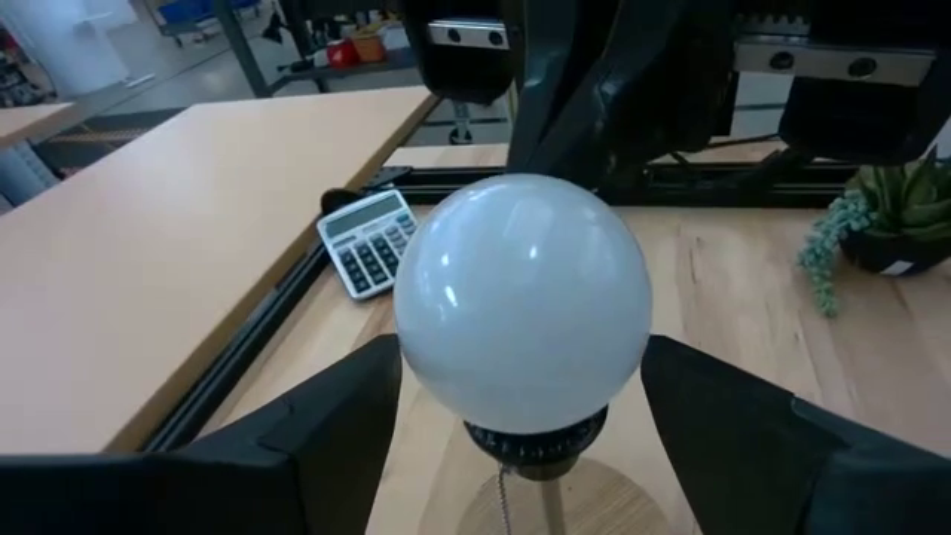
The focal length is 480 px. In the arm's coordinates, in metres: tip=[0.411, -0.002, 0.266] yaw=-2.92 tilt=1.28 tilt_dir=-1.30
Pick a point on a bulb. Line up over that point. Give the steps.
Bulb: at (520, 303)
Going straight down, the gripper lands at: (524, 355)
Offset right in the picture ≈ 0.001 m
Offset up in the picture ≈ -0.006 m (as if seen from straight overhead; perspective puts the point's pixel above the landing spot)
Picture right, in the arm's axes = (cos(yaw), sin(yaw)) = (cos(-2.92), sin(-2.92)) = (-0.976, -0.220)
Picture up, in the arm's axes = (-sin(yaw), cos(yaw)) = (0.220, -0.976)
Move = offset right × picture right + offset up × picture up = 0.001 × (-0.976, -0.220) + (-0.006) × (0.220, -0.976) = (-0.002, 0.006) m
New position = tip + move = (0.411, -0.002) + (-0.002, 0.006) = (0.409, 0.004) m
Length of the move = √((-0.002)² + 0.006²) = 0.006 m
Lined up before the move (within 0.02 m)? 0.006 < 0.02, so yes
